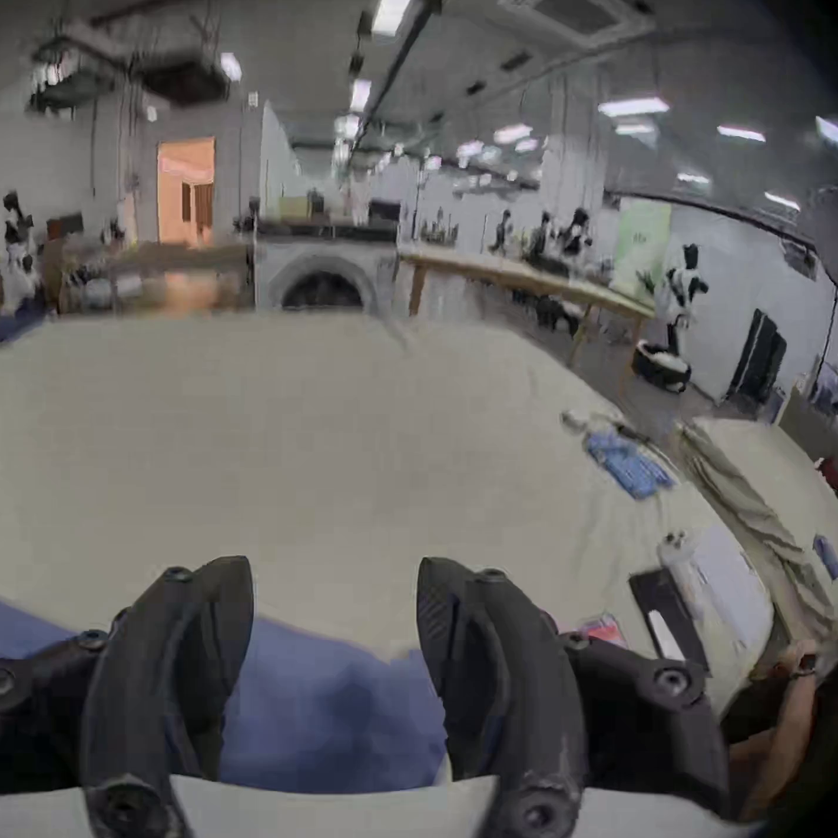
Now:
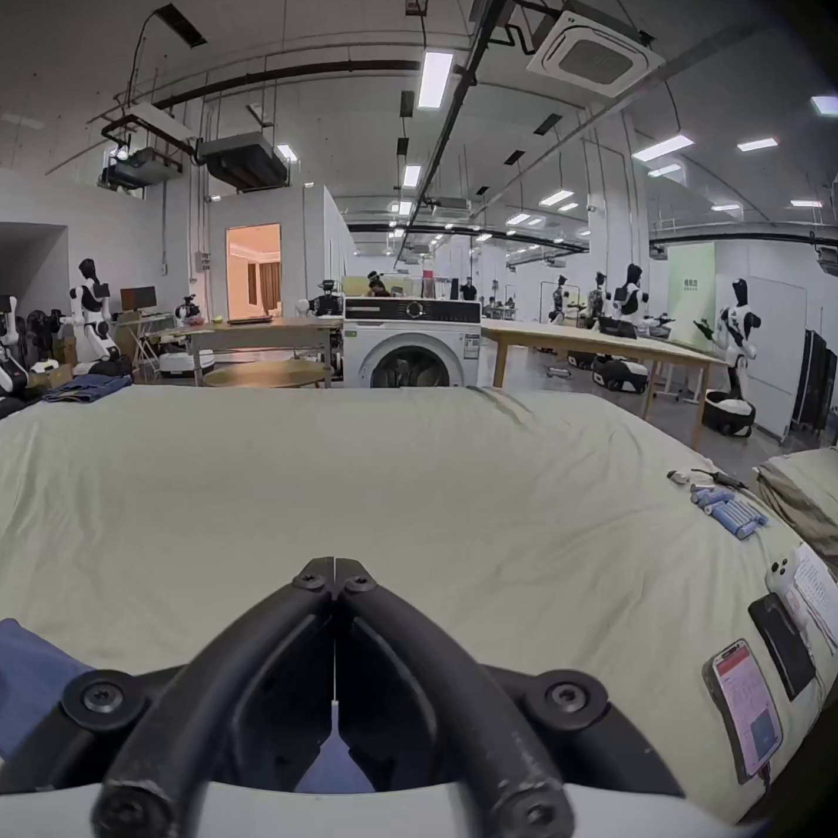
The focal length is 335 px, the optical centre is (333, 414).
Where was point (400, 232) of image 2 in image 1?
[345, 153]
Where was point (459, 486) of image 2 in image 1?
[319, 413]
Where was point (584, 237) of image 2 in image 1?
[536, 176]
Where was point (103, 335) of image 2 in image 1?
[28, 269]
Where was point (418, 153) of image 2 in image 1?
[370, 74]
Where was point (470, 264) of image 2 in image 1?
[417, 188]
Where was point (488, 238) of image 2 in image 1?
[437, 164]
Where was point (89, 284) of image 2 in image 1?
[12, 218]
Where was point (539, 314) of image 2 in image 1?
[481, 245]
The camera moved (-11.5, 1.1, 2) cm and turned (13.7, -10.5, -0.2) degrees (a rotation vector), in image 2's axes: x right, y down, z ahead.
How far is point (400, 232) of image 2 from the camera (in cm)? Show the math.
In image 1: (345, 153)
Lens distortion: too large to triangulate
Depth ~ 724.7 cm
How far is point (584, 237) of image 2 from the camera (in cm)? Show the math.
In image 1: (536, 176)
Lens distortion: too large to triangulate
Depth ~ 621.4 cm
